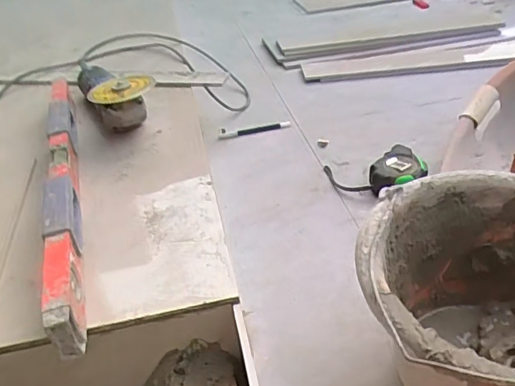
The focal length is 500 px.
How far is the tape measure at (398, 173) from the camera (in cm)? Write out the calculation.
Endpoints: (370, 187), (426, 162)
Real span: about 9.5 cm
Span in pixels = sqrt((426 - 370)^2 + (187 - 162)^2) = 61 px
Depth = focal length * real span / span in pixels = 500 * 9.5 / 61 = 77.9 cm
